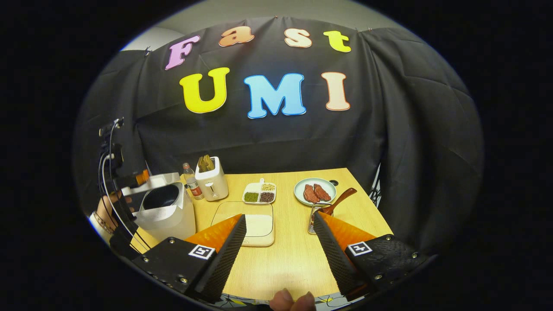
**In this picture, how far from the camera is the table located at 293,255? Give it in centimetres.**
33.3 cm

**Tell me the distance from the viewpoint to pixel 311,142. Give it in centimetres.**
84.1 cm

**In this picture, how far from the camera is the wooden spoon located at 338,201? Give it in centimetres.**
38.4 cm

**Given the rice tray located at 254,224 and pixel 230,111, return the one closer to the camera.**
The rice tray located at 254,224

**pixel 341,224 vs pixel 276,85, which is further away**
Pixel 276,85

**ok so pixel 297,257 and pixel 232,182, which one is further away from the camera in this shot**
Pixel 232,182

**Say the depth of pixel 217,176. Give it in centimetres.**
55.6 cm

